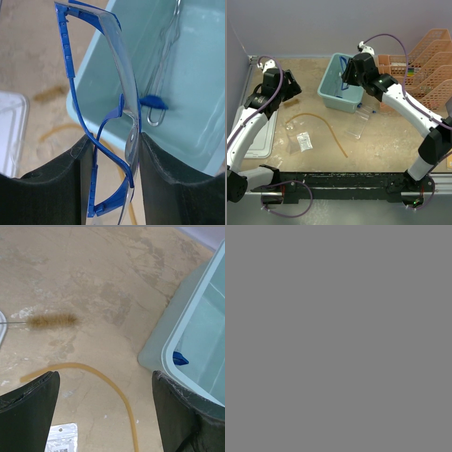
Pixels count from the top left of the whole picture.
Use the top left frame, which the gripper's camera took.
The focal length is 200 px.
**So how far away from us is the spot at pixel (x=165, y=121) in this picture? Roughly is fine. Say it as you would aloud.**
thirty-seven centimetres

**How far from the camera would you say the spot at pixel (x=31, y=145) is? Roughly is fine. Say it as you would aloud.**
fifty-one centimetres

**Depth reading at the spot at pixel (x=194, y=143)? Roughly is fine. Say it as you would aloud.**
thirty-five centimetres

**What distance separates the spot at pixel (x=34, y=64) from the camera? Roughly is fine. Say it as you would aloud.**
fifty-three centimetres

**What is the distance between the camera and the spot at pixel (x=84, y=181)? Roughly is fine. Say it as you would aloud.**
ten centimetres

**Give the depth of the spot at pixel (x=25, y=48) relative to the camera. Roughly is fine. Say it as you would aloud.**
fifty-five centimetres

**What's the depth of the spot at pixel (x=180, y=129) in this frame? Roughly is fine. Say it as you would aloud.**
thirty-six centimetres

